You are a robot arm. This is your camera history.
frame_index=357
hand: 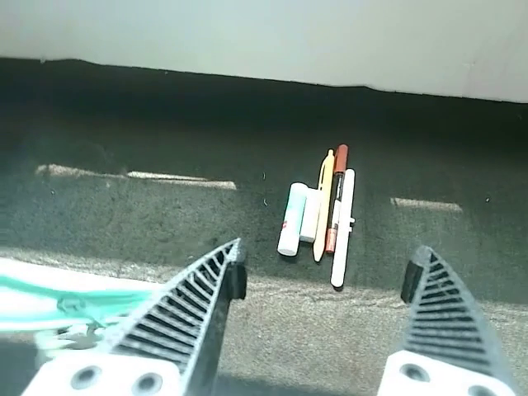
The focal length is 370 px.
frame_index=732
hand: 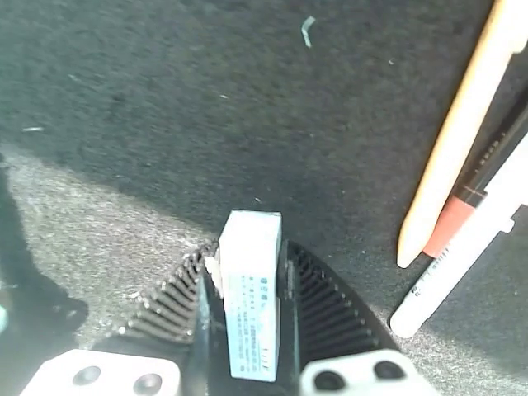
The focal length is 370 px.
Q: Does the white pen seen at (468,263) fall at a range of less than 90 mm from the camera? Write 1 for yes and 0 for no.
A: 0
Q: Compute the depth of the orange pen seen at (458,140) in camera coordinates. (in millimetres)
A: 132 mm.
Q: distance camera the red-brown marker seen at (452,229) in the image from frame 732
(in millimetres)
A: 149 mm.
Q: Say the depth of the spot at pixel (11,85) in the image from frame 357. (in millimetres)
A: 519 mm.
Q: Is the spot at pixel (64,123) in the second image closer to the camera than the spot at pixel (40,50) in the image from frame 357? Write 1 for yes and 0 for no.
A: 1
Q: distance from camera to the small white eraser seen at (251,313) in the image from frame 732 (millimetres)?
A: 124 mm.
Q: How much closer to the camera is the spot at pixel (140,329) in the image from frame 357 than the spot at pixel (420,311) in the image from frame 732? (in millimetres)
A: 71 mm.
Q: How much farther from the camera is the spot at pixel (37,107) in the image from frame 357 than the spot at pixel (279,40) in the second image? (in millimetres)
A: 377 mm.
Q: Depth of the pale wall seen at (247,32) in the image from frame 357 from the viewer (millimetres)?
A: 464 mm.
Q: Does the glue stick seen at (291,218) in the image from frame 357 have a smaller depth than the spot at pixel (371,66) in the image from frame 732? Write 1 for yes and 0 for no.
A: 0
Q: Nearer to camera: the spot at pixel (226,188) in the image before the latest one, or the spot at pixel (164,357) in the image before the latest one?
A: The spot at pixel (164,357) in the image before the latest one.
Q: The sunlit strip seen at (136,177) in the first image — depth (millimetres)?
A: 452 mm.
